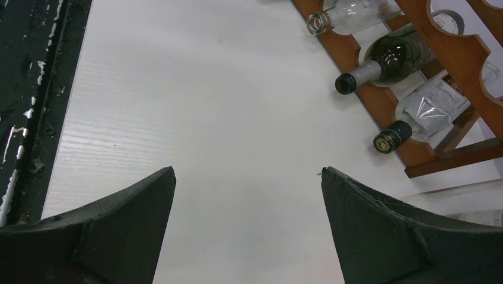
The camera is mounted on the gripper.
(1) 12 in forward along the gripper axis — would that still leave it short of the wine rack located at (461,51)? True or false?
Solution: False
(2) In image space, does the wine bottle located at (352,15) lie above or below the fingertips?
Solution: Above
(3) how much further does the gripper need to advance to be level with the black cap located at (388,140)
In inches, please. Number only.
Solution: 5.0
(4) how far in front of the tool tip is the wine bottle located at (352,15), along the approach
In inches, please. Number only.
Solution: 11.9
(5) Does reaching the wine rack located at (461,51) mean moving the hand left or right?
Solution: right
